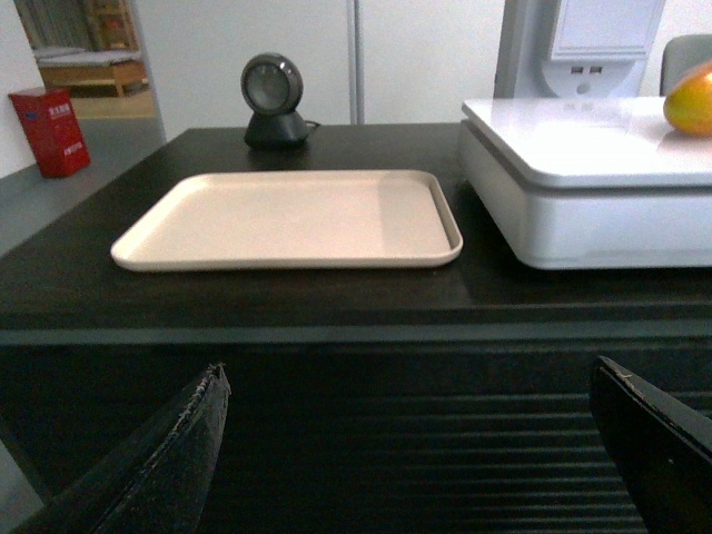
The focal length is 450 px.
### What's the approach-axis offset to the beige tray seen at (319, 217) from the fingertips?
Estimated 355 mm.

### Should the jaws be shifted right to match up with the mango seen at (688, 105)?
yes

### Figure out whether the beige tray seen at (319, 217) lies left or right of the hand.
Left, as far as I can tell.

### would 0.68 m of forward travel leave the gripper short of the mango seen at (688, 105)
no

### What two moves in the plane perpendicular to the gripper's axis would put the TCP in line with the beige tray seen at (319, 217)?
Go 55 mm left and 112 mm down.

